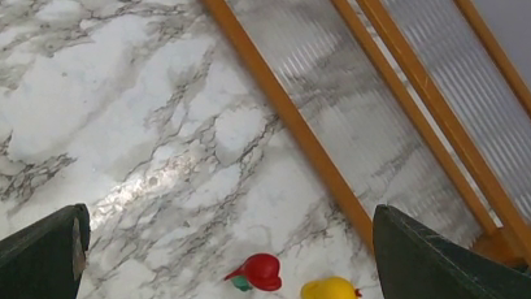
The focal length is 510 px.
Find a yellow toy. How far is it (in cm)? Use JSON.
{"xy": [334, 295], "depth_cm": 48.3}
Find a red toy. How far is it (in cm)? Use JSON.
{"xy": [260, 269], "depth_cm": 45.8}
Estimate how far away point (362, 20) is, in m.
0.664
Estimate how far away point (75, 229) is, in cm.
13.9
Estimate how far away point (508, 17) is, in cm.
71.8
